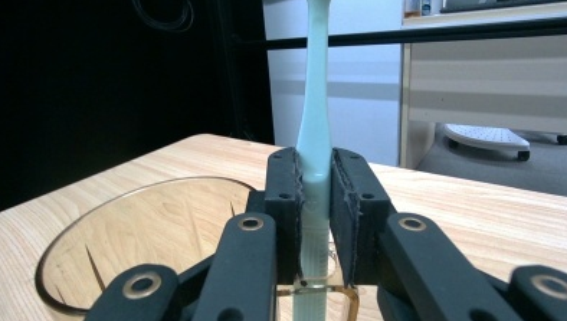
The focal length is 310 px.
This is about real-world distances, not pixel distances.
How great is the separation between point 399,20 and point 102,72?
110.3 centimetres

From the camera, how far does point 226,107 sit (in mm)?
1486

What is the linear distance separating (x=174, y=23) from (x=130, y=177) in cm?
110.3

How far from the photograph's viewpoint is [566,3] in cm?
98.0

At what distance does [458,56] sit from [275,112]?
2.877 ft

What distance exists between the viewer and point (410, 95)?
1284 mm

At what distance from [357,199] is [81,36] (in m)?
1.291

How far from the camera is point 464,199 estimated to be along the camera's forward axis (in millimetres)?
283

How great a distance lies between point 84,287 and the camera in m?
0.118

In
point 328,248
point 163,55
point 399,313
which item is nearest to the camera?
point 399,313

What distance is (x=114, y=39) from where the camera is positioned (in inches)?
45.17

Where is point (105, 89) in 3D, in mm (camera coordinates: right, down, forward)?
(-657, -262, 1156)

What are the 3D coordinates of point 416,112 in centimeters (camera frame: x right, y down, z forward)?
(56.0, -20.0, 130.1)

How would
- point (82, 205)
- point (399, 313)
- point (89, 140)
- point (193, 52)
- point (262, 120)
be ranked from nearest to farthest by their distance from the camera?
point (399, 313)
point (82, 205)
point (89, 140)
point (193, 52)
point (262, 120)

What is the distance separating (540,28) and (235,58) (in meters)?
1.075

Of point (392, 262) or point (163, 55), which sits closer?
point (392, 262)

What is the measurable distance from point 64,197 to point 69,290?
0.326 m

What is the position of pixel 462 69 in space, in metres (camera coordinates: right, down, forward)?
(0.666, -0.337, 1.142)

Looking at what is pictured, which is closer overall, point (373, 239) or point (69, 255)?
point (373, 239)

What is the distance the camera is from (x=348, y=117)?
1.459 m

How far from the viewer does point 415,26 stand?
1125mm

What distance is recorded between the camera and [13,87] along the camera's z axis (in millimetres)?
952

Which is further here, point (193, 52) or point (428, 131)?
point (428, 131)
